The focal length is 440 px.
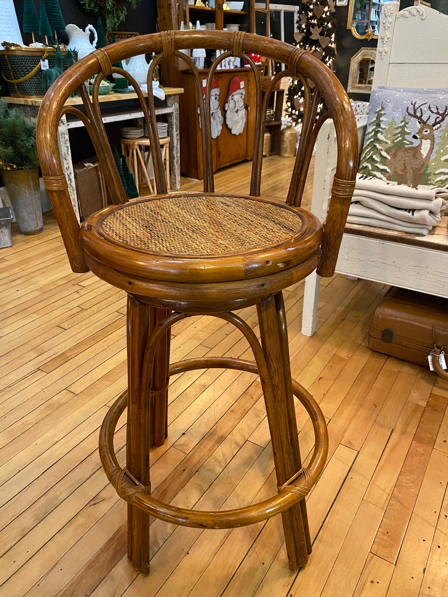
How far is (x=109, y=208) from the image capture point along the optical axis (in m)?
0.91

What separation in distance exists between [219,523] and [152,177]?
3.58 metres

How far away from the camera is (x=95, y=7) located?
3170mm

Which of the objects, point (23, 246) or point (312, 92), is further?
point (23, 246)

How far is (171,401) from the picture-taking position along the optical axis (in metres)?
1.48

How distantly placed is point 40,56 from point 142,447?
103 inches

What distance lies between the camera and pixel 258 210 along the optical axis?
35.1 inches

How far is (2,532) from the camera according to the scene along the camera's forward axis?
1.06 metres

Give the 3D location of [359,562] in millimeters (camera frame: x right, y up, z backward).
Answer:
(304, -594, -1000)

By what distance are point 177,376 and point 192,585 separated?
73 centimetres

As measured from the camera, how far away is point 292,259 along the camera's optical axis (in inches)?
26.5

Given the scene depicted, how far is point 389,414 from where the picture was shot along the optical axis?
142cm

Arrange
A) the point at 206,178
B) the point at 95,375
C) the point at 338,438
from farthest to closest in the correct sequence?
1. the point at 95,375
2. the point at 338,438
3. the point at 206,178

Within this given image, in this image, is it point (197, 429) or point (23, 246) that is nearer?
point (197, 429)

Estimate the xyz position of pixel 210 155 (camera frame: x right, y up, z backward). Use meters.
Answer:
(-0.03, 0.35, -1.08)

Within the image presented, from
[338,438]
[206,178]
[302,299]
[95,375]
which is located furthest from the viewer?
[302,299]

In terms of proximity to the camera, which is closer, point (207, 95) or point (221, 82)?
point (207, 95)

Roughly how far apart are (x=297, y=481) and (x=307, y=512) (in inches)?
13.3

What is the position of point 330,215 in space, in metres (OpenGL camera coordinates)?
(0.18, 0.14, -0.77)

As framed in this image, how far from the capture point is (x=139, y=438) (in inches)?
33.6

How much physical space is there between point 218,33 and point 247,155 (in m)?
3.87

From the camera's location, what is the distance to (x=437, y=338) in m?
1.50

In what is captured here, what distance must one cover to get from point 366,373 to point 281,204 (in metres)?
0.90
